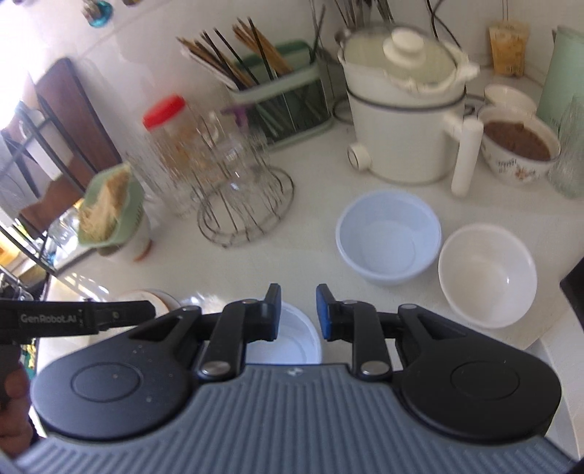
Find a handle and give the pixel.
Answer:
(467, 156)

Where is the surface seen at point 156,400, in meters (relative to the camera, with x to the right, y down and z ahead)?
(-0.028, 0.036, 0.040)

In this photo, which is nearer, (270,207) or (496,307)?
(496,307)

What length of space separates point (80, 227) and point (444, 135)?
58.5cm

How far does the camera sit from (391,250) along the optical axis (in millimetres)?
318

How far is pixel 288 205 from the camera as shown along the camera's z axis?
0.409 meters

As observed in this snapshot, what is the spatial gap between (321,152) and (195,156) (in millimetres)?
219

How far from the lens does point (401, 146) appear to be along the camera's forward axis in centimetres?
32.1

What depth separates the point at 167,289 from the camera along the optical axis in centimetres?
37.1

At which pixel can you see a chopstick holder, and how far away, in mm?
(277, 95), 430 mm

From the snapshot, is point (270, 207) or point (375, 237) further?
point (270, 207)

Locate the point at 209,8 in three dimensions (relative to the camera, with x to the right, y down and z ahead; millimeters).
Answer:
(-161, -401, 361)

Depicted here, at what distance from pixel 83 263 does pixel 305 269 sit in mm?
525

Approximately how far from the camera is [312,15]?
0.415 meters

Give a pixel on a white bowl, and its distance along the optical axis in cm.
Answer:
(487, 275), 26.0 cm

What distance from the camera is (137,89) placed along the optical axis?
0.426m

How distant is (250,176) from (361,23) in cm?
33.1

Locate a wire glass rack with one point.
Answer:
[248,204]

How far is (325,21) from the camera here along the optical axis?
1.376 ft

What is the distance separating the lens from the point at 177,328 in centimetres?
7.2

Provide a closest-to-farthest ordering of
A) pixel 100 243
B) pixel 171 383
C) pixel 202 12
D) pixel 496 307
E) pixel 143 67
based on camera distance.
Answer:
pixel 171 383
pixel 496 307
pixel 100 243
pixel 202 12
pixel 143 67
